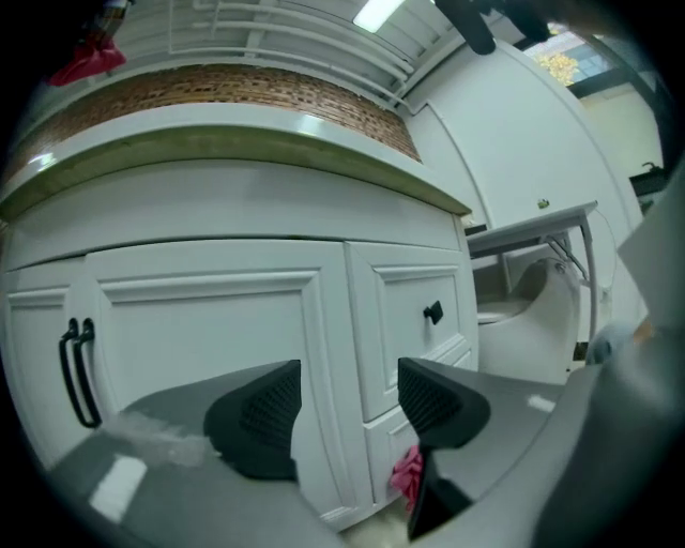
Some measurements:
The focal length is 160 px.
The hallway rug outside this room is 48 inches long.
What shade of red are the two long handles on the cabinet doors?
The two long door handles are not red; they are black.
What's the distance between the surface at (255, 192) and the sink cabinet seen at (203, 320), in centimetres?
~12.6 centimeters
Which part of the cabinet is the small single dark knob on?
The knob is on the upper drawer-like panel to the right of the wide door.
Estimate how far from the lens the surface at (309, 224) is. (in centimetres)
~15.9 centimeters
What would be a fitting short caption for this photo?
Robot gripper facing a white cabinet
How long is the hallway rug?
48 inches
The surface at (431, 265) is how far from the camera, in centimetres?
~24.3 centimeters
